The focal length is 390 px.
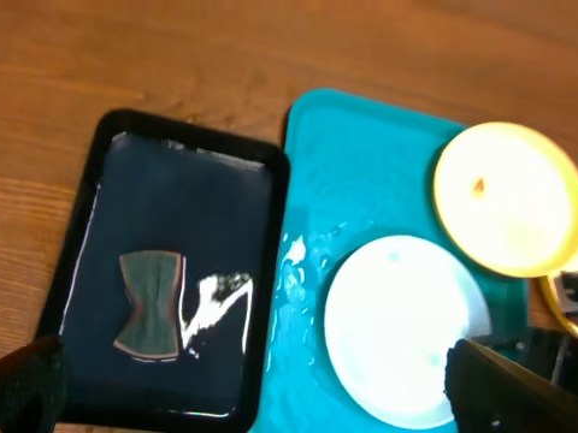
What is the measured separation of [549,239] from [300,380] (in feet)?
1.135

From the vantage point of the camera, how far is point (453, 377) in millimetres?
96

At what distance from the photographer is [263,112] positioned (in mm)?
439

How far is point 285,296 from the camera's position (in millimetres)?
390

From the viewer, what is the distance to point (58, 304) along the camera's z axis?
12.60 inches

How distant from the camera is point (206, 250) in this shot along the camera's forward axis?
1.234 ft

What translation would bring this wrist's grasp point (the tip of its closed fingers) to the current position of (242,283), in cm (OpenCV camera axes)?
(-3.7, 3.1, 28.4)

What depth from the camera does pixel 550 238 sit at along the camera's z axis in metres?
0.489

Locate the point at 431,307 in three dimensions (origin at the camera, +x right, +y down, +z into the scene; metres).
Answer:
(0.152, 0.097, 0.430)

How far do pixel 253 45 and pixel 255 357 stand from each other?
0.348m

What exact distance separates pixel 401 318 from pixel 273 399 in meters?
0.156

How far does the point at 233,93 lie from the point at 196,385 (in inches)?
11.97

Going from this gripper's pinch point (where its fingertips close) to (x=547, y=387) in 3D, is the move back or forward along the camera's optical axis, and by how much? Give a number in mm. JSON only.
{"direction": "back", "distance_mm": 23}

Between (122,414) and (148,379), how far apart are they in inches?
1.35

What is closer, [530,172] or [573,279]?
[573,279]

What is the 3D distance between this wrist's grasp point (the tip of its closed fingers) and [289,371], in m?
0.299

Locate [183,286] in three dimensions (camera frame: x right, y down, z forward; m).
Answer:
(-0.099, 0.066, 0.360)

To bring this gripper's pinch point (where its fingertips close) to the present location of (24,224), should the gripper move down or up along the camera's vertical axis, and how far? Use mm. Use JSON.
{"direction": "up", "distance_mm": 27}

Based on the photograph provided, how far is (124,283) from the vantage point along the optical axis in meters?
0.344

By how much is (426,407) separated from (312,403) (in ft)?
0.394

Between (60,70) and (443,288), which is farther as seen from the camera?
(443,288)

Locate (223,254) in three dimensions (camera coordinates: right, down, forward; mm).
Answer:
(-65, 37, 380)

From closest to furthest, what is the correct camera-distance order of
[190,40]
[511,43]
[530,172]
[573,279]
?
[573,279] < [190,40] < [530,172] < [511,43]

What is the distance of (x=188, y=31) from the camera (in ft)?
1.435

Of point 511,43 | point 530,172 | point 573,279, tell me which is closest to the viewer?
point 573,279

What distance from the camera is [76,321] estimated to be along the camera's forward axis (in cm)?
32.7

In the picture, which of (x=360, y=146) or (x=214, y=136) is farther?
(x=360, y=146)
